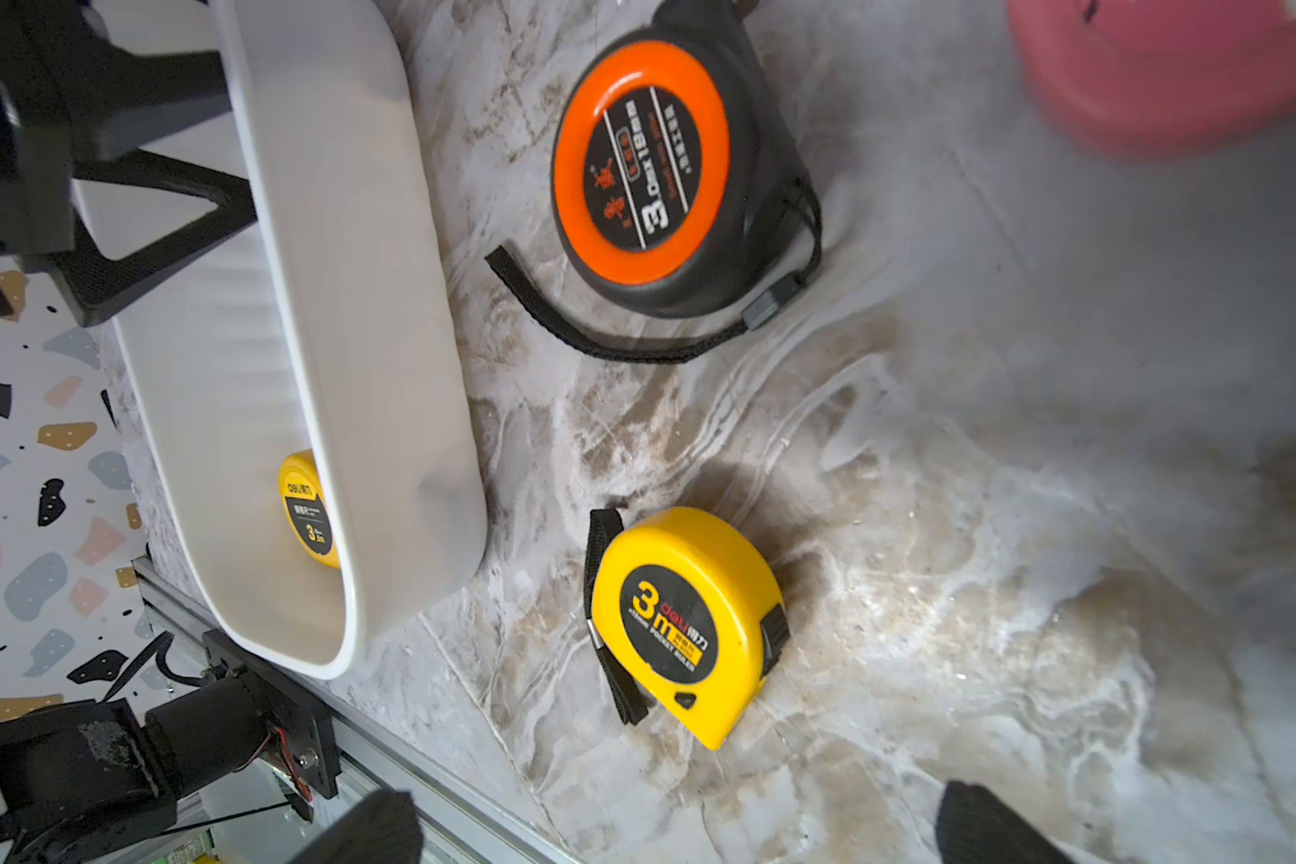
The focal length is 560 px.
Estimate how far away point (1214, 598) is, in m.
0.112
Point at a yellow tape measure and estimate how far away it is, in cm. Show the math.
Location: (684, 594)
Opposite edges: (687, 508), (687, 727)
Size in pixels = 727 - 508 = 219 px
Real size ≈ 6.0 cm
Distance from the camera = focal length * real size / size in pixels = 560 * 6.0 / 219 = 15.3 cm
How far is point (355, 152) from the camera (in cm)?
18.0
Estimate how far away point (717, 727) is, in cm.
15.8
